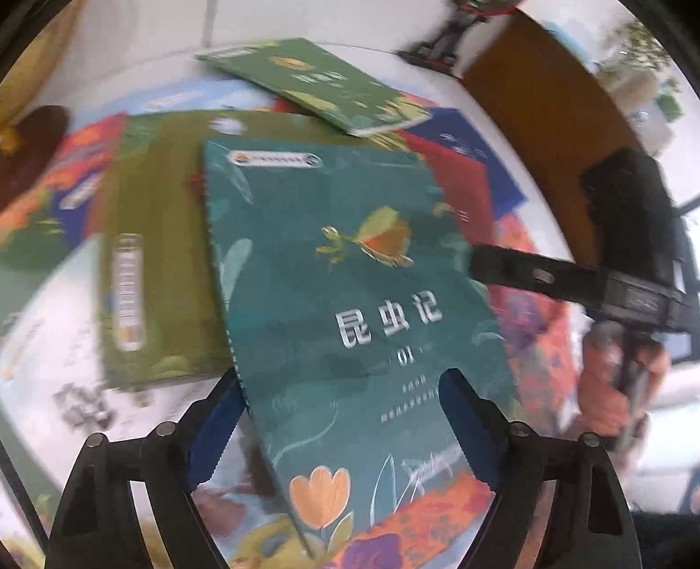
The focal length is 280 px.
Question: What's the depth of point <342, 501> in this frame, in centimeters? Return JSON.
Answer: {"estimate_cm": 9.9}

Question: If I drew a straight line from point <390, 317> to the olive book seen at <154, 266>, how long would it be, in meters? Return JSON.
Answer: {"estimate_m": 0.122}

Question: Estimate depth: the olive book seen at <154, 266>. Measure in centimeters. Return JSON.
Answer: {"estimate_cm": 11.0}

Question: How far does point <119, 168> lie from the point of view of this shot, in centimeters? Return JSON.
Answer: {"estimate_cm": 11.3}

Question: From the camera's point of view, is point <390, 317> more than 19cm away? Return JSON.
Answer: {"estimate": false}

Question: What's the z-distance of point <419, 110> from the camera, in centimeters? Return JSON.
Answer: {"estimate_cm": 27.7}

